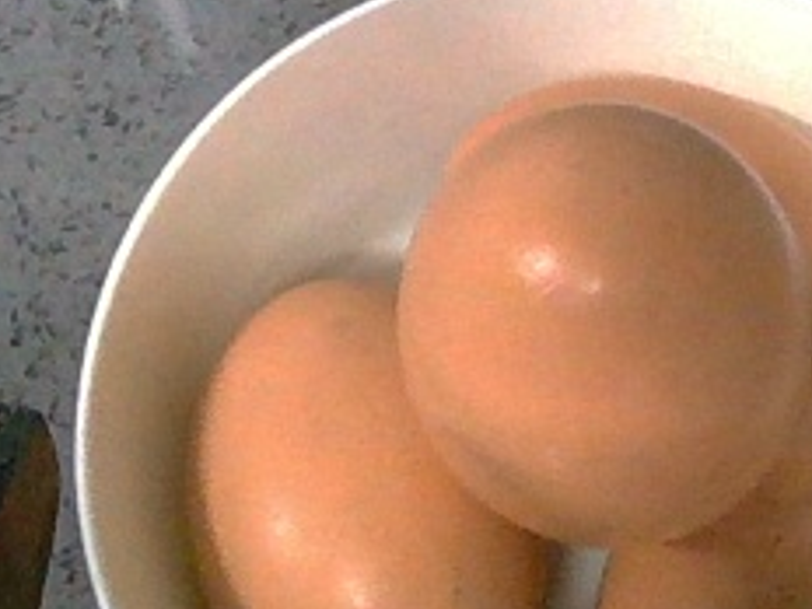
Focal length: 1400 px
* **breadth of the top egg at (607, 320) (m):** 0.04
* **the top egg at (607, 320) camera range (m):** 0.12
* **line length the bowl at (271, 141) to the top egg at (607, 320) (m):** 0.06
